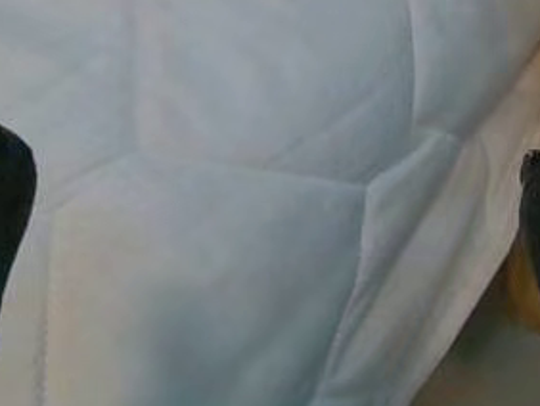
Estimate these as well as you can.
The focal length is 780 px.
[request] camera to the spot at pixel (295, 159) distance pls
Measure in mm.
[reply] ~285 millimetres
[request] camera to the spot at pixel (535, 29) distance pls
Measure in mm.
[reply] ~364 millimetres
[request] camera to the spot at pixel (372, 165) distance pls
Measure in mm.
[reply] ~305 millimetres
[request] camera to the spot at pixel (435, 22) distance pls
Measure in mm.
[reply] ~326 millimetres
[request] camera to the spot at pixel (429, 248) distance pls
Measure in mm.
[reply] ~347 millimetres
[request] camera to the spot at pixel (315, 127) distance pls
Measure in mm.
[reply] ~291 millimetres
